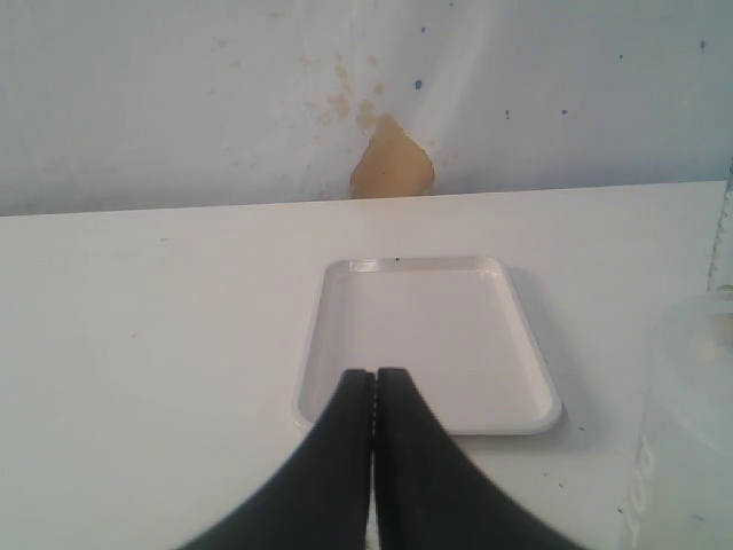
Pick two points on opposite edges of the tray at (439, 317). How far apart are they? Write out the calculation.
True size ~ 17.4 cm
Edge pixels: (306, 345), (536, 345)
Size in pixels = 536 - 306 = 230 px
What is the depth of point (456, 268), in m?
0.546
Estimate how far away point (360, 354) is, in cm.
44.1
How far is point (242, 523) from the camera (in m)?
0.064
